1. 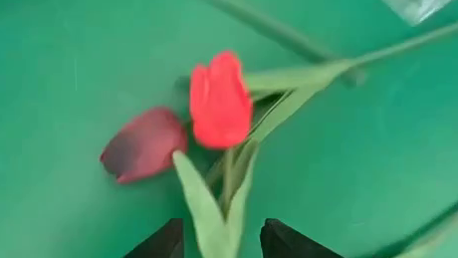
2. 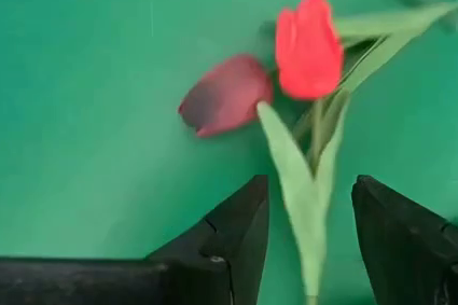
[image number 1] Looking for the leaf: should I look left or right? right
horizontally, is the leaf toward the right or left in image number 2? right
